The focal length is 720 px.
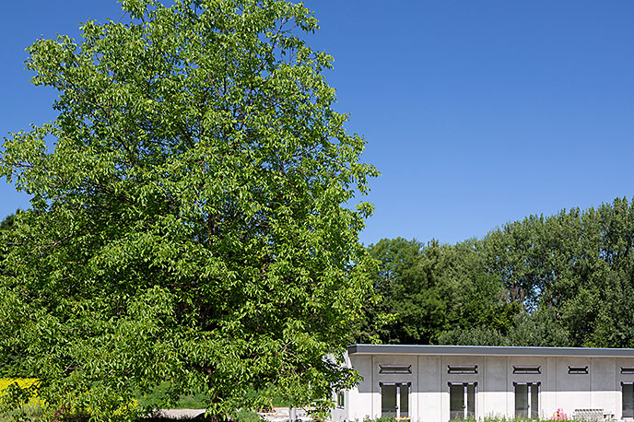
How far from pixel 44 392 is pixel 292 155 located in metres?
7.96

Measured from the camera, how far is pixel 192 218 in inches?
667

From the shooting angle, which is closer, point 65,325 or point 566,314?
point 65,325

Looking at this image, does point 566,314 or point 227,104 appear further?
point 566,314

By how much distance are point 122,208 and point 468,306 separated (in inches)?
1872

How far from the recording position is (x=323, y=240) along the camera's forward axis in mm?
16908

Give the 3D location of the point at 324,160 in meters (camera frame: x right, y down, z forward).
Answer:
(0.21, -1.30, 18.67)

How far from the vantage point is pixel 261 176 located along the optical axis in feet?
56.6

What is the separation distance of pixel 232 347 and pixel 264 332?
194 cm

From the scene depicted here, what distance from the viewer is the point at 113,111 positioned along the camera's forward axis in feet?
57.4

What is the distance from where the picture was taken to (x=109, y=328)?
15.3m

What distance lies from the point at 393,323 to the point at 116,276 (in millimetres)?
46632

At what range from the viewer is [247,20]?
1842 centimetres

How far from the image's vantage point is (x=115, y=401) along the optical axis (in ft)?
50.8

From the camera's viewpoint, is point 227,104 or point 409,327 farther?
point 409,327

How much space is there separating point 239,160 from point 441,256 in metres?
50.7

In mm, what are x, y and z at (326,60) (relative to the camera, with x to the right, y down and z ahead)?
(265, -4073, 19537)

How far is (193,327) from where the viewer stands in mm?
16886

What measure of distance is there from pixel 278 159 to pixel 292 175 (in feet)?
1.71

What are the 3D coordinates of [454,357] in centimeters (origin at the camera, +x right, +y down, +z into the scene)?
(577, 616, 3003)

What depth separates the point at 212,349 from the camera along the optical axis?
15207 mm
